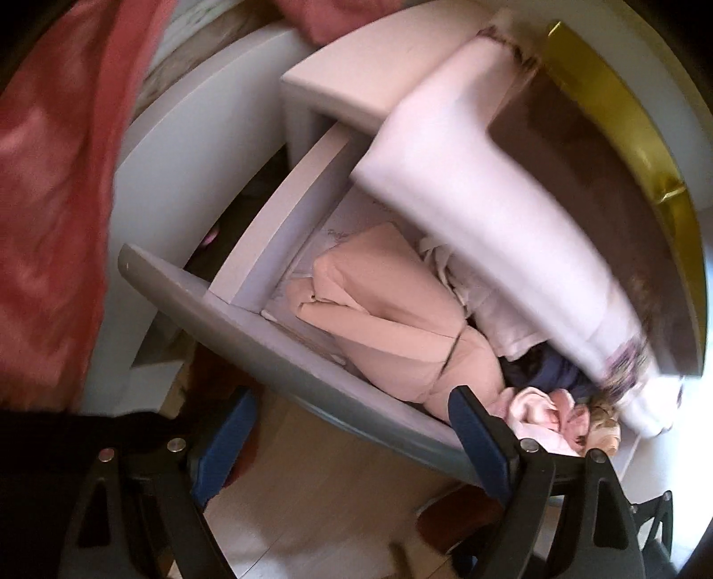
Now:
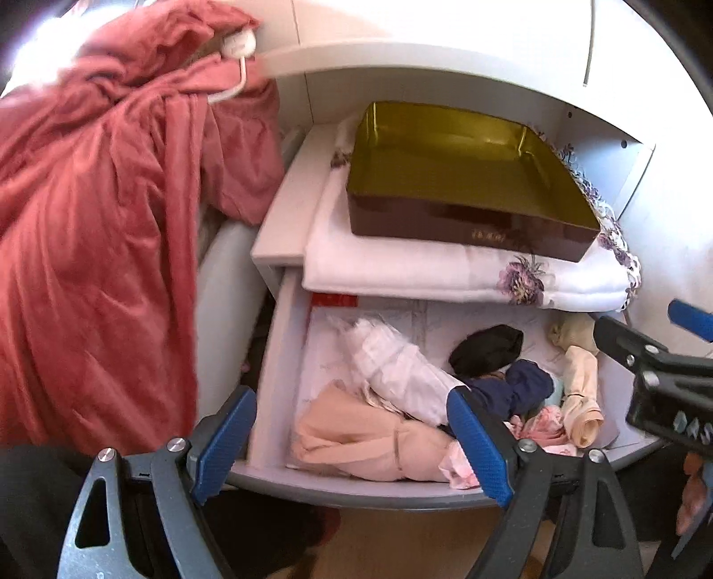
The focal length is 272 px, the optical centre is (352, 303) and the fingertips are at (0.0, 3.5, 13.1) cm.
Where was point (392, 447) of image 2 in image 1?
[443, 354]
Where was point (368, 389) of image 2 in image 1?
[447, 259]
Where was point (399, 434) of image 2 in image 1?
[459, 341]
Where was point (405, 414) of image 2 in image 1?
[472, 319]
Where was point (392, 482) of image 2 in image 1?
[403, 402]
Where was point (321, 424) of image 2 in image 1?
[357, 272]
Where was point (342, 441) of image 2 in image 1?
[373, 311]
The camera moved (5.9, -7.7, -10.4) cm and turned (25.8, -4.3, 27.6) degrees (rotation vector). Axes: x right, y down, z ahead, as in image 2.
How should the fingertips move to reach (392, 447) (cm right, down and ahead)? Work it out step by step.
Same point in image 1: (443, 354)
Lens distortion: large, but it mostly cancels out here
With the camera's turn undone = (443, 354) rotated by (-25.8, 4.3, -27.6) degrees = (533, 432)
Shift in x = 533 - 392 = 141 px
Pixels from centre = 533 - 352 = 181 px
Depth = (focal length * move right - pixels from centre * move ahead) / shift = (272 * 5.9 - 181 * (-10.4)) / 141 = (1604.8 - (-1882.4)) / 141 = 3487.2 / 141 = 24.7 cm
Right of the camera ~ 4.1 cm
Down from the camera ~ 14.6 cm
Offset = (right, down, depth) - fingertips = (4.1, 14.6, 24.7) - (0.0, 3.5, 13.1) = (4.1, 11.1, 11.6) cm
If I closed now, would that point be between the fingertips? no
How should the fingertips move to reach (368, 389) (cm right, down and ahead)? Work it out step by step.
Same point in image 1: (447, 259)
Lens distortion: small
With the camera's turn undone = (447, 259) rotated by (-25.8, 4.3, -27.6) degrees = (467, 334)
Shift in x = 467 - 368 = 99 px
Pixels from centre = 467 - 352 = 115 px
Depth = (focal length * move right - pixels from centre * move ahead) / shift = (272 * 5.9 - 115 * (-10.4)) / 99 = (1604.8 - (-1196)) / 99 = 2800.8 / 99 = 28.3 cm
Right of the camera ~ 1.8 cm
Down from the camera ~ 9.3 cm
Offset = (right, down, depth) - fingertips = (1.8, 9.3, 28.3) - (0.0, 3.5, 13.1) = (1.8, 5.8, 15.2) cm
If I closed now, would that point be between the fingertips? no
